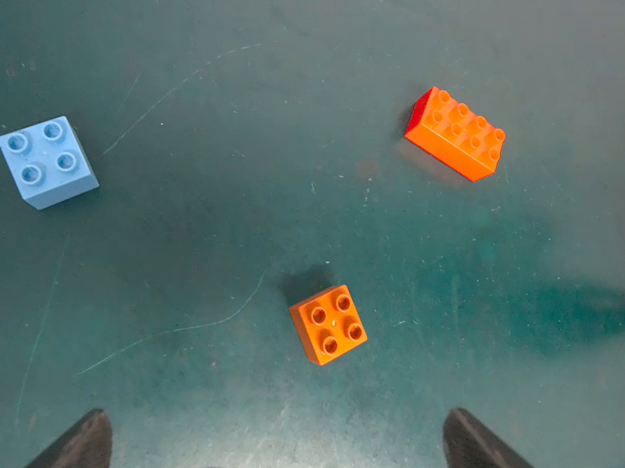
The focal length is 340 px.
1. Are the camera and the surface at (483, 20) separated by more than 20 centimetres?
yes
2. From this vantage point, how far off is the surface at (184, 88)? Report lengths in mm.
203 millimetres
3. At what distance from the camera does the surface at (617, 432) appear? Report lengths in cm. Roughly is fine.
26 centimetres
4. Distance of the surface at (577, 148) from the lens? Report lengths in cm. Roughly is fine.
31 centimetres
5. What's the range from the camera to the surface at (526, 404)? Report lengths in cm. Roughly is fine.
24 centimetres
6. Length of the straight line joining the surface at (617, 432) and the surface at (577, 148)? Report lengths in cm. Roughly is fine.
20 centimetres
